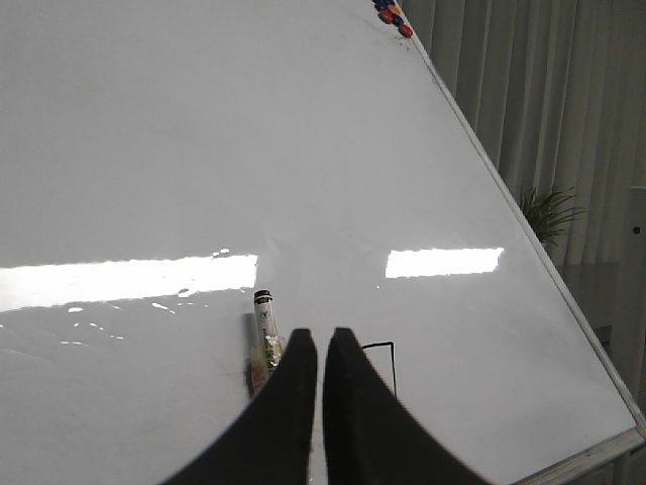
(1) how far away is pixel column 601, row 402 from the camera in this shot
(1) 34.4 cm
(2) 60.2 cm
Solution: (2) 60.2 cm
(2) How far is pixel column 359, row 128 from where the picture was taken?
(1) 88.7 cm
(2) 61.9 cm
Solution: (2) 61.9 cm
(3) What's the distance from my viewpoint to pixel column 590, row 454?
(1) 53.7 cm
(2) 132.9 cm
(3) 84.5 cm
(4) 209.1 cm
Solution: (1) 53.7 cm
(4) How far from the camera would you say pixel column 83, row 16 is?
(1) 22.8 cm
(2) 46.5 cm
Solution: (2) 46.5 cm
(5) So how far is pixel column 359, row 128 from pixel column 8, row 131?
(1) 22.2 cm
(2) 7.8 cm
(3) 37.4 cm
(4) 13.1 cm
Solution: (3) 37.4 cm
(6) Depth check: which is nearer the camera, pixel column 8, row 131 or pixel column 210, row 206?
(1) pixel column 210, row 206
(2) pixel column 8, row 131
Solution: (2) pixel column 8, row 131
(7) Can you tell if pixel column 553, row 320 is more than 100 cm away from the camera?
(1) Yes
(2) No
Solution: (2) No
